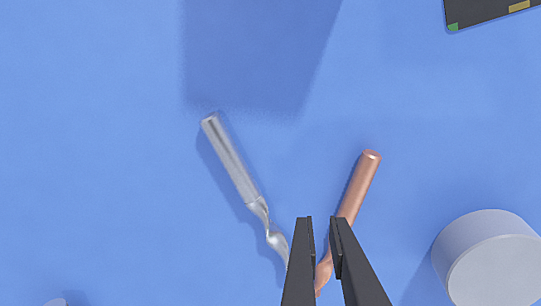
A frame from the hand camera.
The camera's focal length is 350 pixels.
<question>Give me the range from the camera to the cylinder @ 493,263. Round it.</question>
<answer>The camera is 16 cm from the cylinder @ 493,263.</answer>
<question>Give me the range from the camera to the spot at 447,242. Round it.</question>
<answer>The camera is 17 cm from the spot at 447,242.</answer>
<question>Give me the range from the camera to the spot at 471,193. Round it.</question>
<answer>The camera is 17 cm from the spot at 471,193.</answer>
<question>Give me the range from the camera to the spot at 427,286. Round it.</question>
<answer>The camera is 19 cm from the spot at 427,286.</answer>
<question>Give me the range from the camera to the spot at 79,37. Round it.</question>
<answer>The camera is 15 cm from the spot at 79,37.</answer>
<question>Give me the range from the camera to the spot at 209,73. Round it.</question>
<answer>The camera is 15 cm from the spot at 209,73.</answer>
